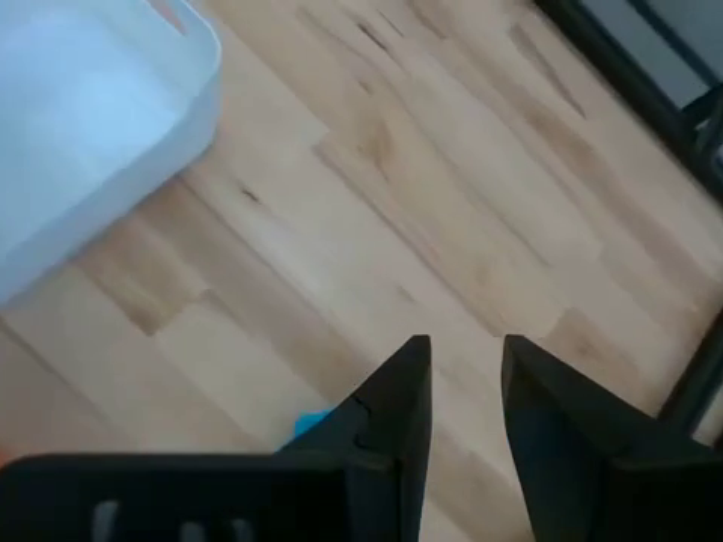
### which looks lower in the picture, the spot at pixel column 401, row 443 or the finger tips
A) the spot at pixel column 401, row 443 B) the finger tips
A

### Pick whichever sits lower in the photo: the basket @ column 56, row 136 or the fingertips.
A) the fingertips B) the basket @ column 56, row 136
A

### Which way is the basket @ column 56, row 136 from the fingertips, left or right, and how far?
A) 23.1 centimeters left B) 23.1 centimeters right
A

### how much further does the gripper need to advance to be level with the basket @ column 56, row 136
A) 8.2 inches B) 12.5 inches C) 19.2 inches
A

